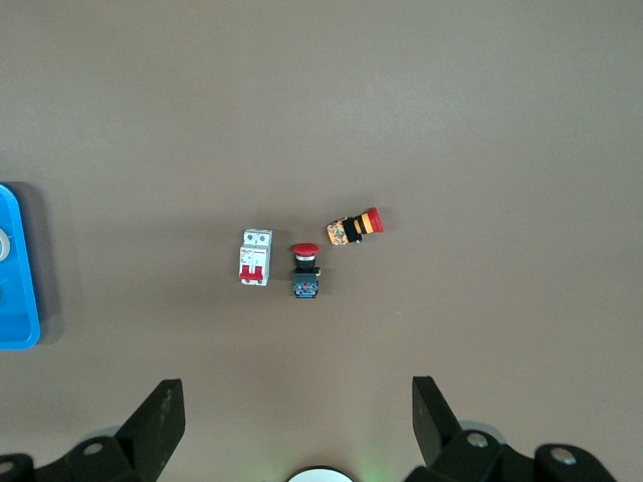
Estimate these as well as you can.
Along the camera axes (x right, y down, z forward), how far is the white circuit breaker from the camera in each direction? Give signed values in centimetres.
(-9.2, -0.3, 54.4)

